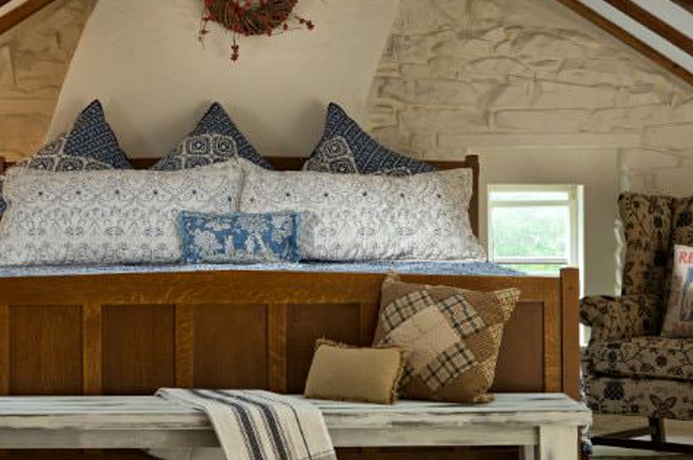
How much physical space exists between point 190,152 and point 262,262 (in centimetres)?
88

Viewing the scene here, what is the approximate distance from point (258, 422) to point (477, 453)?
671mm

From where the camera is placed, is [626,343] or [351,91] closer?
[626,343]

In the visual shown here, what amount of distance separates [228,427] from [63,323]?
0.63m

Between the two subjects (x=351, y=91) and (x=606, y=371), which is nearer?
(x=606, y=371)

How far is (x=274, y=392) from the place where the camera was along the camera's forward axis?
11.3ft

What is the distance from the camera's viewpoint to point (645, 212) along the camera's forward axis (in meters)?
5.35

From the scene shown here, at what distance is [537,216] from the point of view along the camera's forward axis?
19.9ft

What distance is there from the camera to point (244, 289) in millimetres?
3439

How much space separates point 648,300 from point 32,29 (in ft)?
9.62

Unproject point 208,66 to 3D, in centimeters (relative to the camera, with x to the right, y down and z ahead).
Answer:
(-60, -71, 564)

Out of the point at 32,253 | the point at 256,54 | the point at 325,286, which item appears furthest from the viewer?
the point at 256,54

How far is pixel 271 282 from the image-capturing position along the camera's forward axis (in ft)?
11.3

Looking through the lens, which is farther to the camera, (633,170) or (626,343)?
(633,170)

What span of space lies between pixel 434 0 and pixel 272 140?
1014 mm

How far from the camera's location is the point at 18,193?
4.75 metres

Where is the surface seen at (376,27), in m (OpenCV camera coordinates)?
(0.13, -0.89, 5.72)

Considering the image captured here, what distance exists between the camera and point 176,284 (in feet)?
11.2

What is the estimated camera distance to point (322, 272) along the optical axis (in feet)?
11.4

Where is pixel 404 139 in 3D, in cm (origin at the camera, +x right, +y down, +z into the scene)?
(26, -41, 591)

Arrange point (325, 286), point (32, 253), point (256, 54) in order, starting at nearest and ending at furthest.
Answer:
point (325, 286) → point (32, 253) → point (256, 54)

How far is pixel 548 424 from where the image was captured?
3137 millimetres

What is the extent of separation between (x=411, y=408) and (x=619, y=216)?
3.00 m
